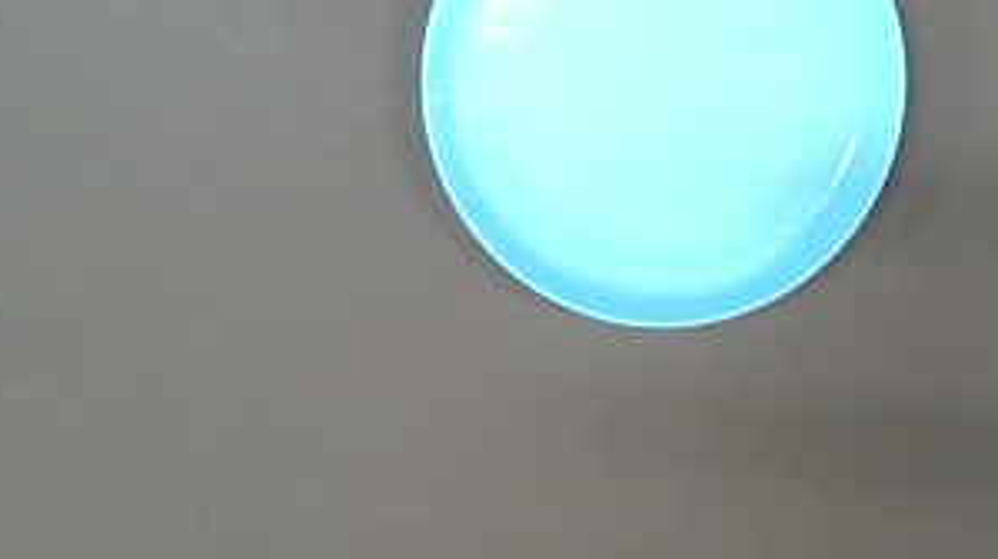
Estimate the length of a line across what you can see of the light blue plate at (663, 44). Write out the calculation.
Actual size ~ 18.4 cm
Opposite edges: (424, 79), (903, 79)
Apparent size = 903 - 424 = 479 px
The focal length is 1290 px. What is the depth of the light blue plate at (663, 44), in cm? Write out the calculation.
Depth = focal length * actual size / apparent size = 1290 * 18.4 / 479 = 49.6 cm
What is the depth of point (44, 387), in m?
0.528
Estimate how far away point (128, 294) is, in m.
0.520
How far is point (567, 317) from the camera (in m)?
0.531
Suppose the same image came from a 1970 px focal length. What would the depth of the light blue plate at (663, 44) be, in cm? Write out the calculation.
Depth = focal length * actual size / apparent size = 1970 * 18.4 / 479 = 75.7 cm
